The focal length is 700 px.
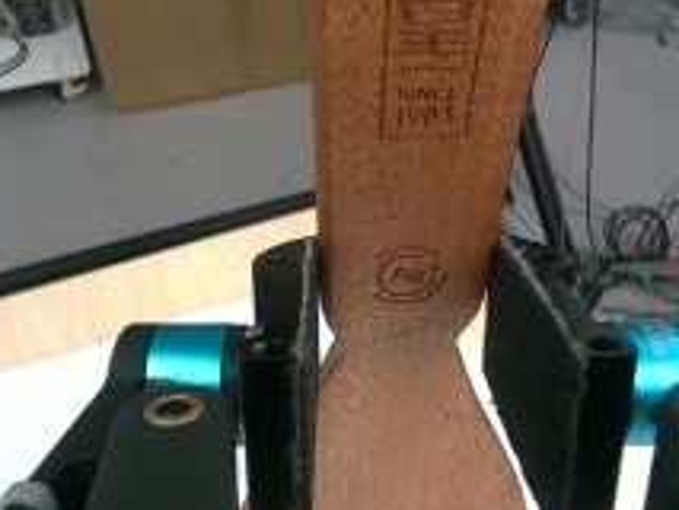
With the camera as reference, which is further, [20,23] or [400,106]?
[20,23]

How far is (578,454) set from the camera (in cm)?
7.7

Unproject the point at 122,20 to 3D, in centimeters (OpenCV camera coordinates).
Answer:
(-53.1, -57.3, 170.1)

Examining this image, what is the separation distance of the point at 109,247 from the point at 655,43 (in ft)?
5.739

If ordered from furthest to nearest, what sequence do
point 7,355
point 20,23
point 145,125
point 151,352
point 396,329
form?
point 20,23
point 145,125
point 7,355
point 396,329
point 151,352

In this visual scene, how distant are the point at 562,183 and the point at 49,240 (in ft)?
3.929

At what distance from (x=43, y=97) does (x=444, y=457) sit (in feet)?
6.622

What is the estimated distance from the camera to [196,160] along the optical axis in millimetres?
1714

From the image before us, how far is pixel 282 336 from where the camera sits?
79 millimetres

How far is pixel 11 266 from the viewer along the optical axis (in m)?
1.458

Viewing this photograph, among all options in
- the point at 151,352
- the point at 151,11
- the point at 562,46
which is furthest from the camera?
the point at 562,46

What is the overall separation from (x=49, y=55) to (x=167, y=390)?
207.0 cm

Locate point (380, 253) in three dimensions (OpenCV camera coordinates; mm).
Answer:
(6, 0, 102)

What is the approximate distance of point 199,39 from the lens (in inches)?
70.65

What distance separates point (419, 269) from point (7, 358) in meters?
0.516

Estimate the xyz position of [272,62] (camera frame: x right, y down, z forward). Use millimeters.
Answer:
(-184, -527, 1908)

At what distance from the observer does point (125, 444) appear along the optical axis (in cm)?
6.2

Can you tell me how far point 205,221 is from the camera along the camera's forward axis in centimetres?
155.3

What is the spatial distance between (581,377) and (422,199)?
0.033 metres

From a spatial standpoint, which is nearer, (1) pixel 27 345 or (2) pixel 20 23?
(1) pixel 27 345

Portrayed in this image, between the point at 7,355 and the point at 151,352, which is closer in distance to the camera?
the point at 151,352

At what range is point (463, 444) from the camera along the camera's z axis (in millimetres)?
130

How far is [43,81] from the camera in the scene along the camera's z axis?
5.960ft
